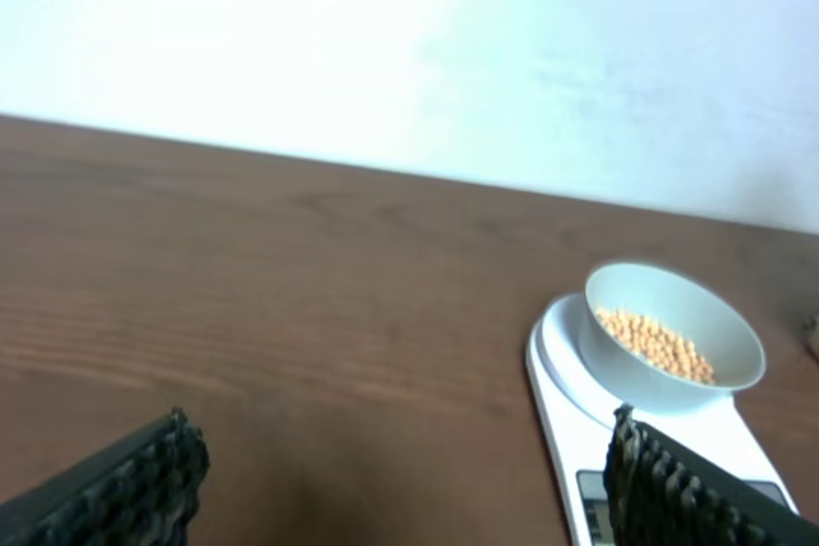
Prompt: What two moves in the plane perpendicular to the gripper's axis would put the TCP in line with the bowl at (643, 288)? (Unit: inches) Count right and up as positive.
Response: [7, -4]

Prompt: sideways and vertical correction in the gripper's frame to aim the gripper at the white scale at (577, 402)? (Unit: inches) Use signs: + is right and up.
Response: [4, -6]

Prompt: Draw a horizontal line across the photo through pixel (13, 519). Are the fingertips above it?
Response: yes

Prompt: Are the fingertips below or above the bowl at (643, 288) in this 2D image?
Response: below

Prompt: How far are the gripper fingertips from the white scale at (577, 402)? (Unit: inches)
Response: 10

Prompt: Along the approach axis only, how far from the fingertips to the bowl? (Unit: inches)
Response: 11

